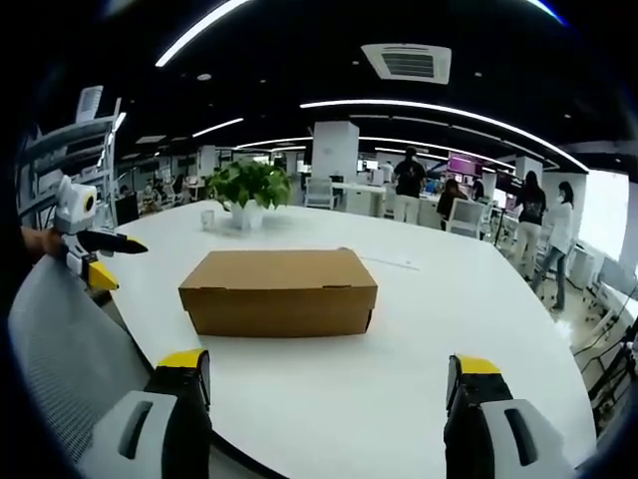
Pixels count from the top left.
Query: Find the depth of the potted plant at <247, 190>. Use centimetres. A rough figure will do.
Result: 74
Query: Find the depth of point <198, 206>. Use centimetres. A rough figure will do.
Result: 150
Query: Find the depth of point <343, 341>. Use centimetres. A rough figure will do.
Result: 31
Query: Find the depth of point <149, 220>. Use centimetres. A rough figure will do.
Result: 110
Query: Find the depth of point <210, 296>. Use centimetres. A rough figure will do.
Result: 26
Query: Find the depth of point <444, 122>. Use centimetres. A rough figure will do.
Result: 393
